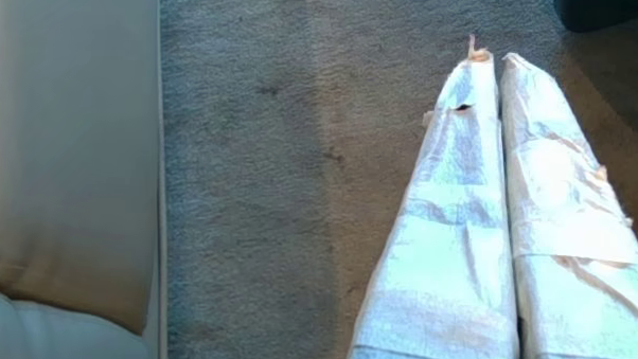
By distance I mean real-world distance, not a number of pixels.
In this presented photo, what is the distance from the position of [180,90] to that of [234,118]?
74mm

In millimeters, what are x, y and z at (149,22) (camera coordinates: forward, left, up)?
(598, 140, 133)

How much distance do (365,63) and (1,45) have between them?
480mm

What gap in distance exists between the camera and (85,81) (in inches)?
17.86

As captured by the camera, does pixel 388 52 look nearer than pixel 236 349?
No

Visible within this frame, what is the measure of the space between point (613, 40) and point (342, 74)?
0.32 m

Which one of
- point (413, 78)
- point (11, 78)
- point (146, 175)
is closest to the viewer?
point (11, 78)

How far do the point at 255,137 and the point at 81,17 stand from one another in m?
0.34

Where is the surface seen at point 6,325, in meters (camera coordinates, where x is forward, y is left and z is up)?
(0.350, 0.141, -0.066)

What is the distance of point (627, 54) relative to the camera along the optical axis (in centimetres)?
75.4

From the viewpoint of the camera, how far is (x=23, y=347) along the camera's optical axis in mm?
360

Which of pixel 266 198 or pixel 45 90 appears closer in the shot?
pixel 45 90

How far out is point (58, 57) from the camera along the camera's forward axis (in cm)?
42.4

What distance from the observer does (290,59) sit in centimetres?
81.4

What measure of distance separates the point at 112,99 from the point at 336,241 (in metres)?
0.31

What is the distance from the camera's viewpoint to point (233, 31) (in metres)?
0.84

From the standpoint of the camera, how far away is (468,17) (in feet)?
2.63

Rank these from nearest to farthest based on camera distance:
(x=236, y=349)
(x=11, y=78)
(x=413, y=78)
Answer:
(x=11, y=78), (x=236, y=349), (x=413, y=78)

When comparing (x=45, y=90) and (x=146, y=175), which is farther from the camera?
(x=146, y=175)

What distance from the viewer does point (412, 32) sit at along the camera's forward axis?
80.4 cm

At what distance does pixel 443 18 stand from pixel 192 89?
306mm

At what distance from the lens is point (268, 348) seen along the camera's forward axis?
0.71 m

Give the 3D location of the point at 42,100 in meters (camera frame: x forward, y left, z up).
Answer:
(0.397, 0.147, 0.044)
